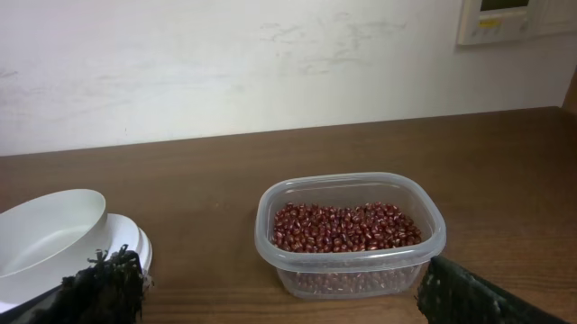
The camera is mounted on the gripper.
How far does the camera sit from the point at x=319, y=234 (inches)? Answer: About 10.7 inches.
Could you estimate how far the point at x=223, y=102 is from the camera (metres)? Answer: About 0.598 metres.
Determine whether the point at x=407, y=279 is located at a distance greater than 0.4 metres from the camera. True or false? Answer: False.
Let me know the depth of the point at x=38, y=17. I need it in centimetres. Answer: About 52.3 centimetres.
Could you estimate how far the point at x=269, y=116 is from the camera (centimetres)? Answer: About 61.4 centimetres.
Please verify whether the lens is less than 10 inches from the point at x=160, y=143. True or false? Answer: False.
